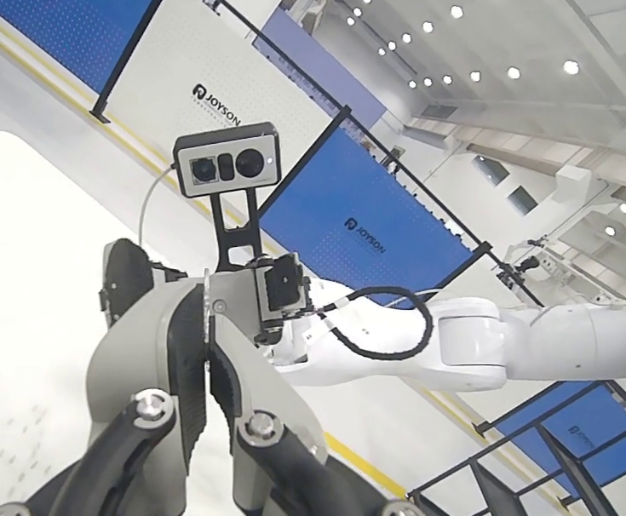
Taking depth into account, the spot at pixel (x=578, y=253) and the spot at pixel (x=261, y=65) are 541 centimeters apart.
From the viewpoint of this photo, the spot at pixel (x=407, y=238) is 352 centimeters away.
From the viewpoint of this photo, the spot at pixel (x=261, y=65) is 307 centimeters away.
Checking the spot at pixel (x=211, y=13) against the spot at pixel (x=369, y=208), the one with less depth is the spot at pixel (x=211, y=13).
